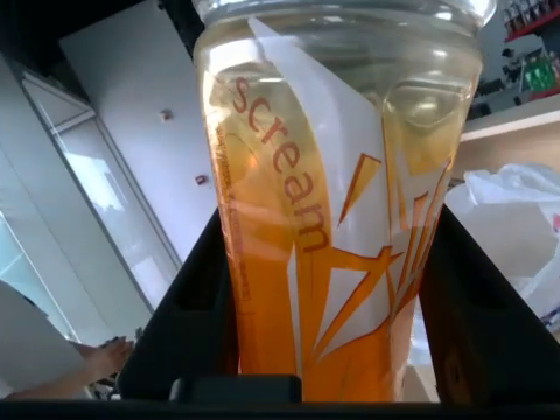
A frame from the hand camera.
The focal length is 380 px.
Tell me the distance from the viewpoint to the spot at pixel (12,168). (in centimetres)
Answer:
228.9 cm
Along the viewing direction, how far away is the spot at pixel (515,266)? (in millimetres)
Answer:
508 mm
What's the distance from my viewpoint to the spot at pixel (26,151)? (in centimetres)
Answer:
229.6 cm
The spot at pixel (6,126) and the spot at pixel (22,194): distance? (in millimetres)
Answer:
396 mm
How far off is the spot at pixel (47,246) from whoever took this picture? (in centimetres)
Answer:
232.5 cm
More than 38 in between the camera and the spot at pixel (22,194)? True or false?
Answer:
true
